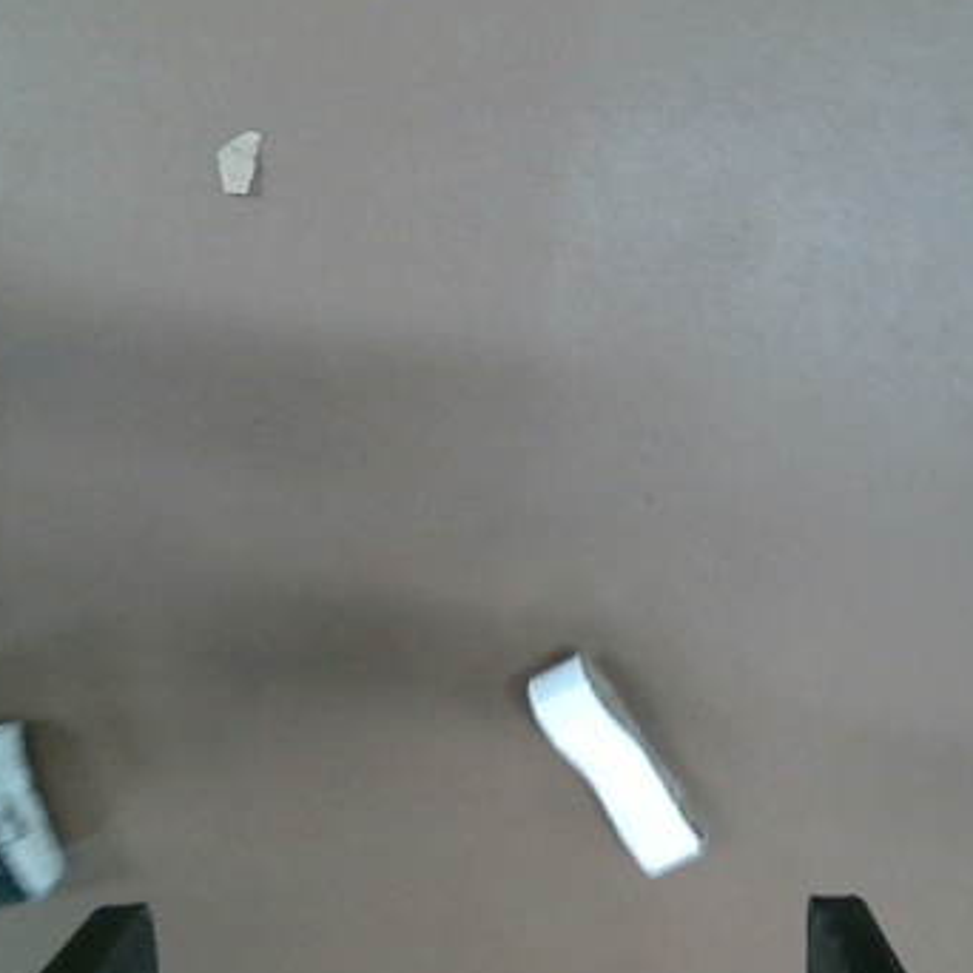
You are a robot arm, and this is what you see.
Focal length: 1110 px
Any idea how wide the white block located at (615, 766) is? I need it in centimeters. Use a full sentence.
In reality, the white block located at (615, 766) is 2.3 centimeters wide.
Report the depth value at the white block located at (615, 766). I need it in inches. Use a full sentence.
The camera sees the white block located at (615, 766) at a depth of 12.9 inches.
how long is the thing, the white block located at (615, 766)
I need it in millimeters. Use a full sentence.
In the real world, the longest dimension of the white block located at (615, 766) is about 76 millimeters.
